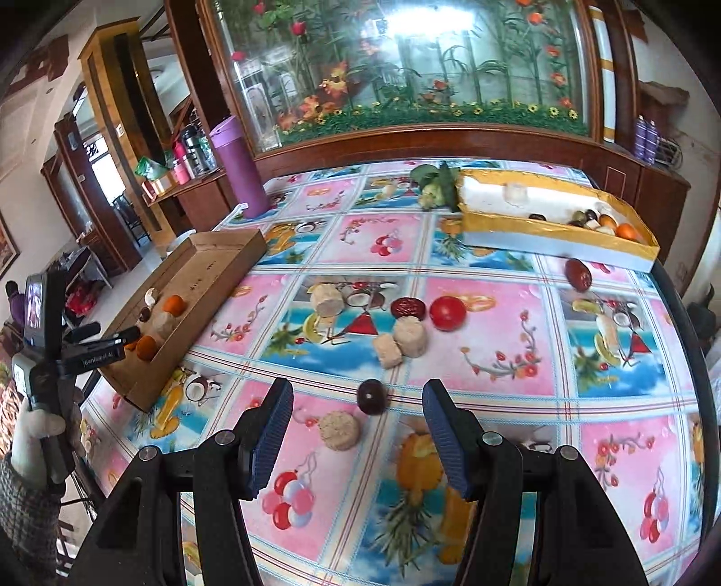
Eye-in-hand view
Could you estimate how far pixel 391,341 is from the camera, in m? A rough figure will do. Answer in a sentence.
From the lens, pixel 391,341 is about 0.21 m away.

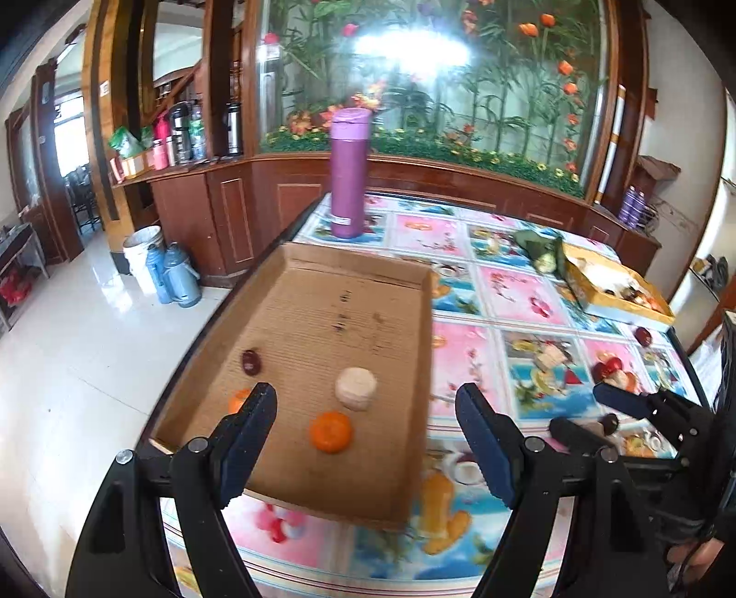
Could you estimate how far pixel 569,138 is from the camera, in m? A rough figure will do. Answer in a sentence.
From the lens, pixel 569,138 is about 0.99 m away.

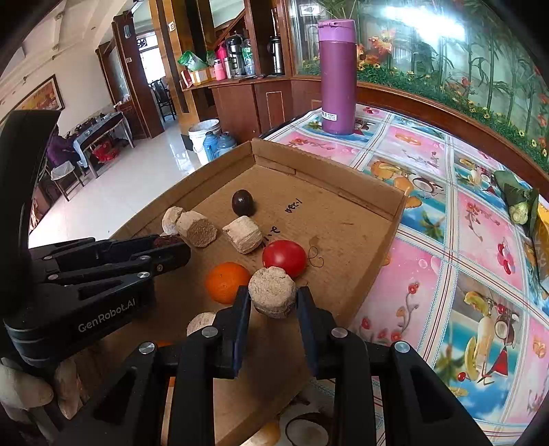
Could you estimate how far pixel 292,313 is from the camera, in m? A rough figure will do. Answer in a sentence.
From the lens, pixel 292,313 is about 0.14 m away.

